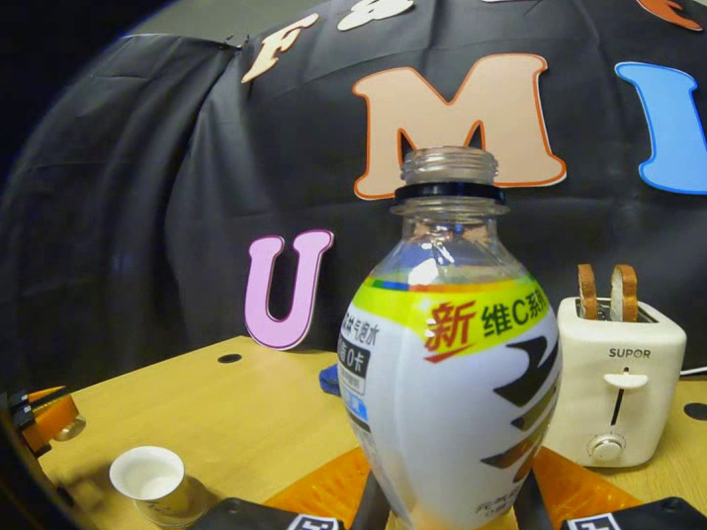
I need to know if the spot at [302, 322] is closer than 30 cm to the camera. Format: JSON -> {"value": false}
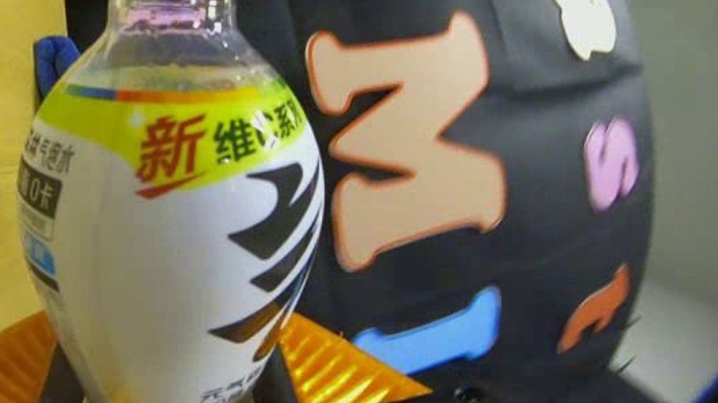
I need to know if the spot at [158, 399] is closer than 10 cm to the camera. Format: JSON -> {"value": true}
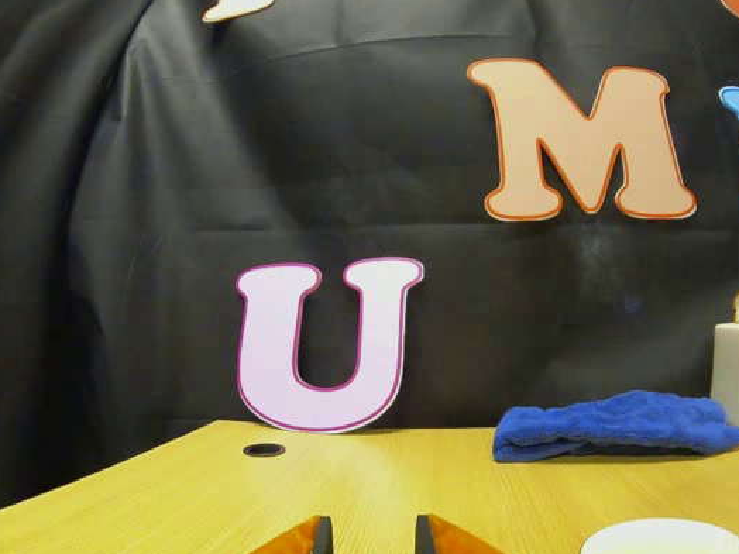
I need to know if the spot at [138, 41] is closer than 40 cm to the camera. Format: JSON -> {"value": false}
